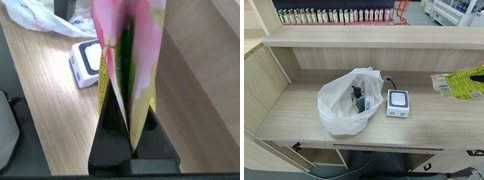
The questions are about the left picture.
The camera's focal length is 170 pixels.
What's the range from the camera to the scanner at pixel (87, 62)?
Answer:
approx. 35.2 cm
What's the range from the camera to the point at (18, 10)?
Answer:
approx. 34.6 cm
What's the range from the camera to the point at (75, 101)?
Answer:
approx. 36.8 cm
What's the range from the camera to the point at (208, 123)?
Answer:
approx. 49.1 cm
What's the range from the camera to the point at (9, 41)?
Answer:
approx. 36.4 cm
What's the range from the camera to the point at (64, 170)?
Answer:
approx. 30.7 cm
